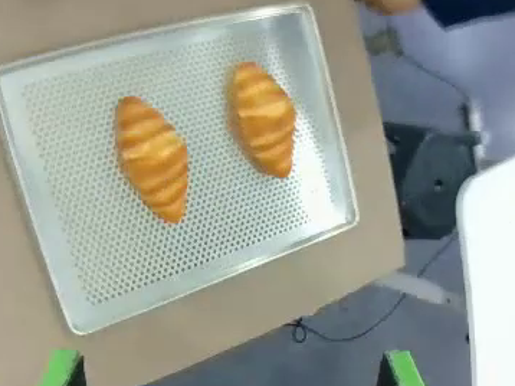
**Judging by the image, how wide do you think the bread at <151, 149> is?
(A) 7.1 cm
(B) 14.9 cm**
A

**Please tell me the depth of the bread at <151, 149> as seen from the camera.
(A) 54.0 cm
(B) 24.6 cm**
A

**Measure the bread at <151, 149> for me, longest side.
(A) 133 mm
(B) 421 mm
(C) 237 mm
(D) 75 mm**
A

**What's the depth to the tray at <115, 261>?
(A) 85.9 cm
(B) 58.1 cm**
B

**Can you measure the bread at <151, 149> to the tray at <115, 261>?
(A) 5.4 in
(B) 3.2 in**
A

